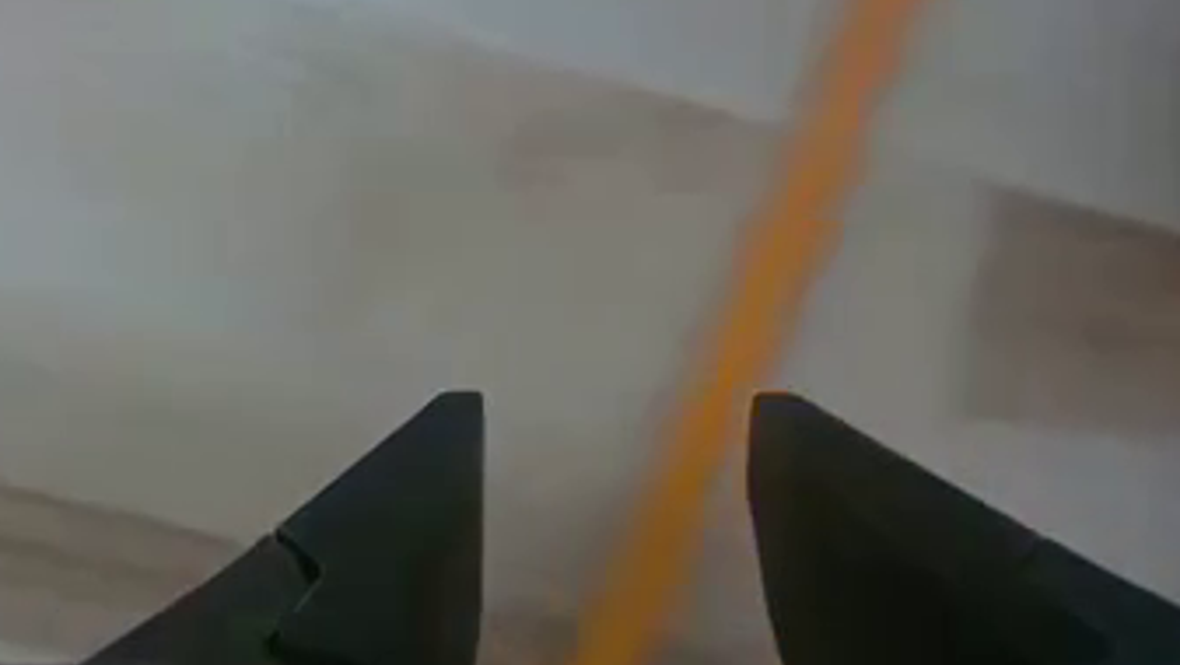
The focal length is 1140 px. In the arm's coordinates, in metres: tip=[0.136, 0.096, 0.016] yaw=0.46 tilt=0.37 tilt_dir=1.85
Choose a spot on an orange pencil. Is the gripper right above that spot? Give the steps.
Orange pencil: pixel (765, 271)
Going straight down, the gripper lands at: (575, 388)
Error right in the picture ≈ 0.025 m
Error up in the picture ≈ 0.014 m
Picture right, in the arm's axes = (cos(yaw), sin(yaw)) = (cos(0.46), sin(0.46)) = (0.896, 0.444)
Picture up, in the arm's axes = (-sin(yaw), cos(yaw)) = (-0.444, 0.896)
Move = error right × picture right + error up × picture up = 0.025 × (0.896, 0.444) + 0.014 × (-0.444, 0.896) = (0.016, 0.024) m
Target = tip + move = (0.136, 0.096) + (0.016, 0.024) = (0.152, 0.120) m
Distance to move = √(0.016² + 0.024²) = 0.029 m
Lined up (within 0.02 m)? 0.029 ≥ 0.02, so no
